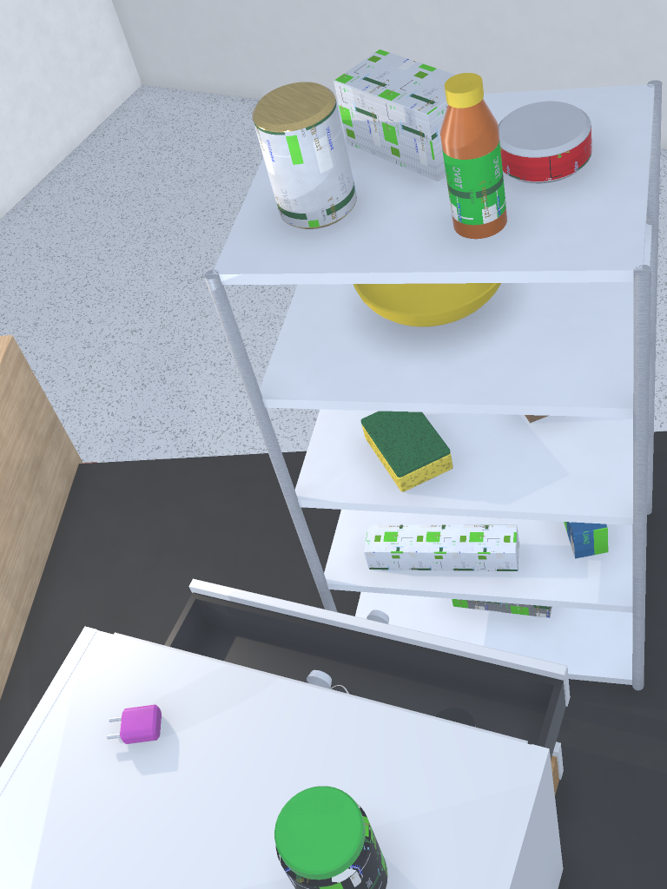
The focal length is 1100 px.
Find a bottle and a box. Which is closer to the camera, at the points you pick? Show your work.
Bottle: pixel (472, 160), depth ≈ 89.2 cm
Box: pixel (442, 547), depth ≈ 129.7 cm
Depths: 89.2 < 129.7
Closer: bottle
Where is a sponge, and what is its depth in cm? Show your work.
Position in the image: (406, 446)
Edges: (380, 461), (432, 426)
Apparent span = √((432 − 380)² + (461 − 426)²) = 63 px
True span ≈ 6.9 cm
Depth = focal length × true span ÷ apparent span = 1100 × 6.9 ÷ 63 = 120.5 cm
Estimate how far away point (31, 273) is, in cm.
372.1
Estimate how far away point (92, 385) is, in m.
3.267
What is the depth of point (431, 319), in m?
1.077
